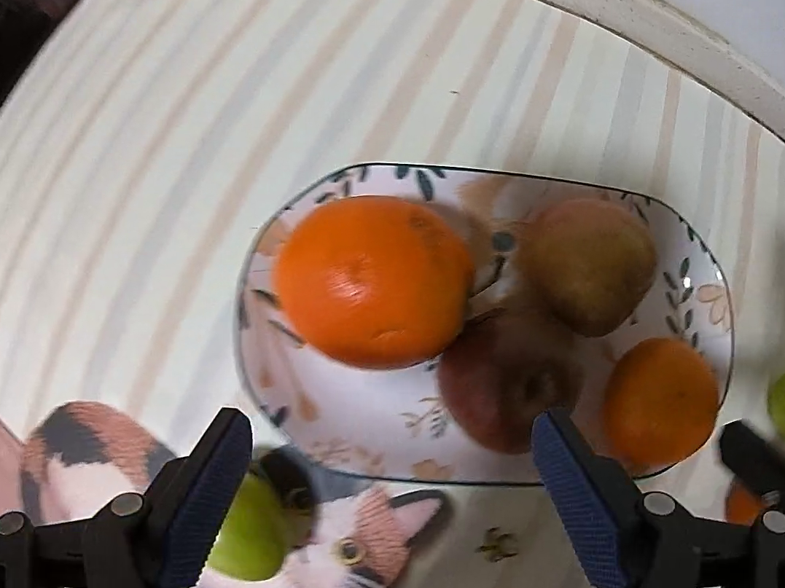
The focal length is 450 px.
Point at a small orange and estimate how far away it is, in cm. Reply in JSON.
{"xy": [372, 279], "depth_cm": 16.1}
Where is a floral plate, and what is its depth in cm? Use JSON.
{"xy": [380, 423], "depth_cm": 21.9}
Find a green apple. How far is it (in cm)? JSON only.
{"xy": [250, 549], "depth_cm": 17.6}
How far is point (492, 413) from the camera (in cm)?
17.0
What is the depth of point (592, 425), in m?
0.217
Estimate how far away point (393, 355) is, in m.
0.175
